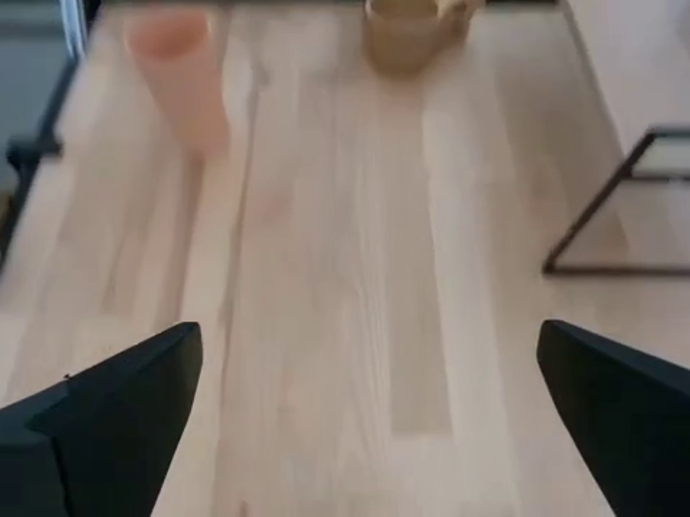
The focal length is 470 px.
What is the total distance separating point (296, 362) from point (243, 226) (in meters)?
0.150

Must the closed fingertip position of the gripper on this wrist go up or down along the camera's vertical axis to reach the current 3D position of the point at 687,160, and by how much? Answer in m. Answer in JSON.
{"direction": "up", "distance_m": 0.085}

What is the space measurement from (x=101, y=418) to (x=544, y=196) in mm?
488

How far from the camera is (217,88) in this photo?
0.443 m

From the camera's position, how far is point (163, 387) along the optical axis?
0.085 m

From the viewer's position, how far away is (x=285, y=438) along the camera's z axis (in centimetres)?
36.9

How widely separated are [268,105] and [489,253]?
0.299 meters

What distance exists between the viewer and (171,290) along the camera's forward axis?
42.7 centimetres

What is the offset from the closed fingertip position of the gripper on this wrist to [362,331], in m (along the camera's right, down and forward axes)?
(0.010, 0.045, 0.302)

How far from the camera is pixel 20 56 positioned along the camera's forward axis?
1785mm

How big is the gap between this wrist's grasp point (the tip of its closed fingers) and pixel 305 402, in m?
0.293

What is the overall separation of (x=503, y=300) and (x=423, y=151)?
0.604ft

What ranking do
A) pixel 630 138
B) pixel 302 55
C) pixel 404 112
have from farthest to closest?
pixel 302 55, pixel 404 112, pixel 630 138

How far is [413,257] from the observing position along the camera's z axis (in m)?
0.448

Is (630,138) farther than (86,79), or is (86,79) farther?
(86,79)

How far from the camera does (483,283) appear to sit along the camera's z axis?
1.430ft

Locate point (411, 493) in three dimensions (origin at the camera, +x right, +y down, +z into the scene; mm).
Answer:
(50, 178, 352)

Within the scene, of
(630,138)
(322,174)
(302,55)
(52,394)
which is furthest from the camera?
(302,55)

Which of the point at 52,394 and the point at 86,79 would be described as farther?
the point at 86,79

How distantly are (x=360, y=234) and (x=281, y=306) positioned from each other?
0.105 metres

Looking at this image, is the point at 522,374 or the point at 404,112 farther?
the point at 404,112

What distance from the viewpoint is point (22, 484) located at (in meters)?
0.051

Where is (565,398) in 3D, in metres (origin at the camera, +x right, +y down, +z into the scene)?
(0.045, 0.029, 0.097)

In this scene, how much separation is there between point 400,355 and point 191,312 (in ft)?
0.625

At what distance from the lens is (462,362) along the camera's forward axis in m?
0.401

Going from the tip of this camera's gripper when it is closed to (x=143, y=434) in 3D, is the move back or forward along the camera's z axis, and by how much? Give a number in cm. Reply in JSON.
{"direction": "back", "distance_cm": 3.1}

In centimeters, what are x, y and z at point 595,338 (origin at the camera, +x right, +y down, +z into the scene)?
(5.0, 1.6, 9.5)
